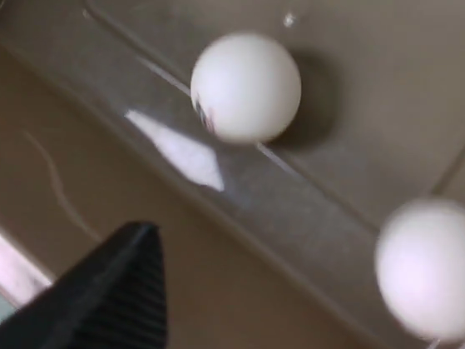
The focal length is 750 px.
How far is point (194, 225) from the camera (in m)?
0.284
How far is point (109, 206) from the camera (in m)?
0.262
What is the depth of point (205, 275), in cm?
25.7
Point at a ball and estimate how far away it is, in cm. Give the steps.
Location: (244, 78)
Opposite edges: (190, 87), (300, 87)
Size in pixels = 300 - 190 = 110 px
Real size ≈ 4.0 cm
Depth = focal length · real size / size in pixels = 750 · 4.0 / 110 = 27.3 cm
